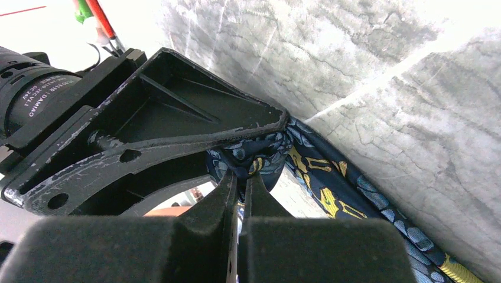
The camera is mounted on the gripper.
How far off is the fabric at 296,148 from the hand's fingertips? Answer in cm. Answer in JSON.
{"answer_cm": 3.3}

